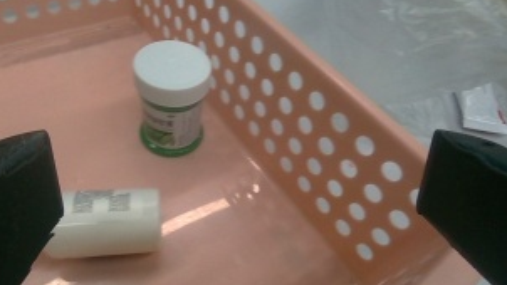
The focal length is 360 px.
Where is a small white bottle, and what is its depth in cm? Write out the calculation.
Position in the image: (109, 220)
Endpoints: (102, 190), (102, 255)
Apparent size = 255 − 190 = 65 px
Physical size ≈ 3.0 cm
Distance from the camera = focal length × physical size ÷ apparent size = 360 × 3.0 ÷ 65 = 16.6 cm
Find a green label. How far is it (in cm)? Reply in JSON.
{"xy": [172, 94], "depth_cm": 17.9}
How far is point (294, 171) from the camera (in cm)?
19.6
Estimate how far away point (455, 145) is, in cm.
7.5
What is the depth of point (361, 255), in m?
0.176
